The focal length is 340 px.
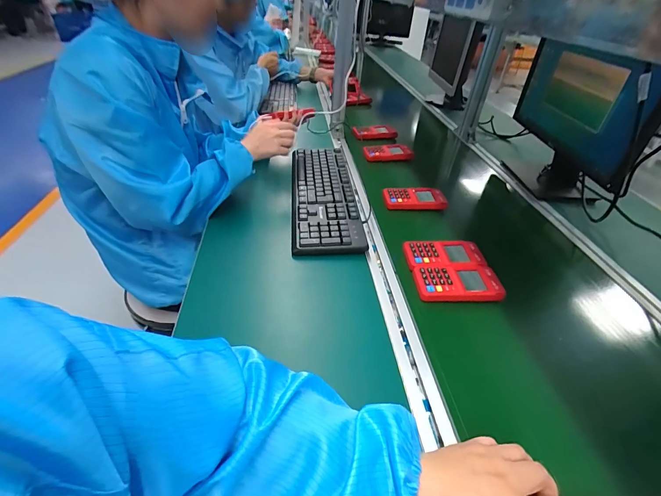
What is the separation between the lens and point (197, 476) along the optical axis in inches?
9.99

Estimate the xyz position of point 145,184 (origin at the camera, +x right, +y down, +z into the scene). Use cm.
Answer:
(-32.3, -11.1, 59.1)

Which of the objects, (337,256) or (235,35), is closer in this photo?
(337,256)

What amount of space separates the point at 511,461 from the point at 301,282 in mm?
389

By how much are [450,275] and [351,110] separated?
99.6 centimetres

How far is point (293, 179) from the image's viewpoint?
848 millimetres

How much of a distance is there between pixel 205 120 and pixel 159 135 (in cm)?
63.7

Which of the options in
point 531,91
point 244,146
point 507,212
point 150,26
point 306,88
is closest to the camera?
point 244,146

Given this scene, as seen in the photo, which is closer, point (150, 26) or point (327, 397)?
point (327, 397)

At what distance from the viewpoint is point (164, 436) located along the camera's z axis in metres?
0.237

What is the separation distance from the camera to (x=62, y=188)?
27.75 inches

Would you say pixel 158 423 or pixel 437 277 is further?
pixel 437 277

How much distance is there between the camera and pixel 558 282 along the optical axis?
2.899 feet

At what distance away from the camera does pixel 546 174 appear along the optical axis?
92.2 centimetres

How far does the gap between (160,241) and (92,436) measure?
634 mm

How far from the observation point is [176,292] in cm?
76.7

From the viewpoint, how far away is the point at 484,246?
114.2 centimetres

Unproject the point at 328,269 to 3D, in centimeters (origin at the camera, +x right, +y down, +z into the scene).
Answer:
(-0.4, 3.8, 61.1)

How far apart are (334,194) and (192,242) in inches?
13.10

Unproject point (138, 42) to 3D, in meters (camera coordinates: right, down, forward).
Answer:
(-0.349, -0.374, 0.617)

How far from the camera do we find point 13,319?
0.609 ft

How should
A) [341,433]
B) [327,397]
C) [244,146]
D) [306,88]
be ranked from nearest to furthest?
[341,433] < [327,397] < [244,146] < [306,88]

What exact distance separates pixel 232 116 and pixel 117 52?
25.13 inches
